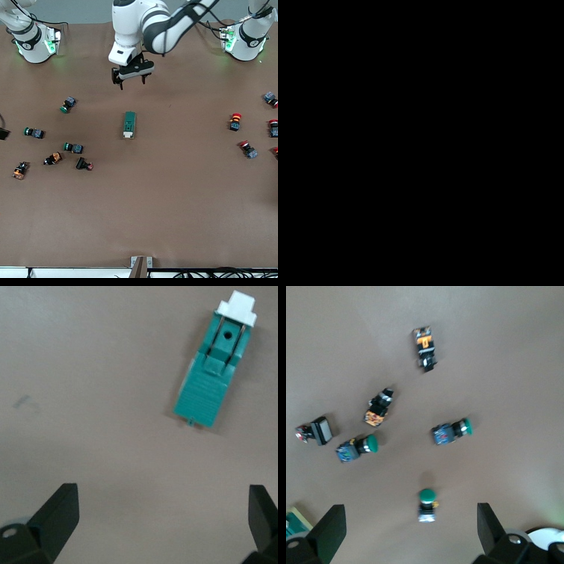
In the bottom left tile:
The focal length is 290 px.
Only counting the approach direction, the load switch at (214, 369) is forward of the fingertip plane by 13.6 cm.
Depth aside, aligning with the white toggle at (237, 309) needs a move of 6.4 cm to the right and 13.1 cm up.
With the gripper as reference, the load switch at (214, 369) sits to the right.
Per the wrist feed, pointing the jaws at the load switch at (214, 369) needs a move up.
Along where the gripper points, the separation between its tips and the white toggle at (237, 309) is 13.0 cm.
